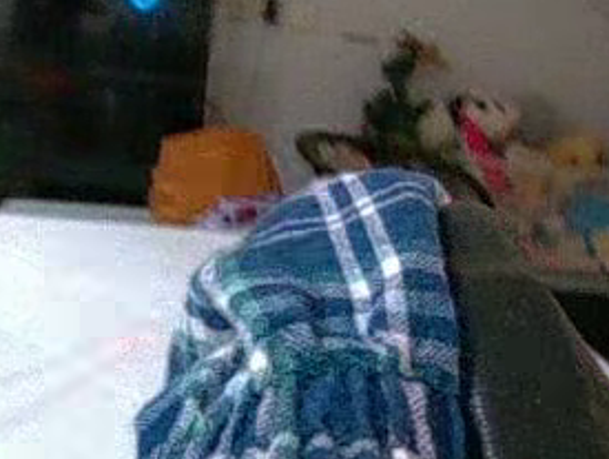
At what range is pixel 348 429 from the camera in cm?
6.5

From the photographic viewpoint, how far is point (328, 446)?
0.210 feet

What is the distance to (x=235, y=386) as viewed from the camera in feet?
0.237

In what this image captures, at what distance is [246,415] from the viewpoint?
0.068m

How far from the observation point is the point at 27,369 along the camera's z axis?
1.921ft

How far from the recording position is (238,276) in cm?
8.1

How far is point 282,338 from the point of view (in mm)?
75

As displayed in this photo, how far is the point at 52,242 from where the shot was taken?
927 mm

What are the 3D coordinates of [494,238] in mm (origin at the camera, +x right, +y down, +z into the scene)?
(18, 1, 86)

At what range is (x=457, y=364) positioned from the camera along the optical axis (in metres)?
0.072

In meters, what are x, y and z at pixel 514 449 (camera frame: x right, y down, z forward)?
(0.015, 0.015, 0.063)

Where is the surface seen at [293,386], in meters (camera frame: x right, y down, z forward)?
(-0.001, 0.012, 0.069)
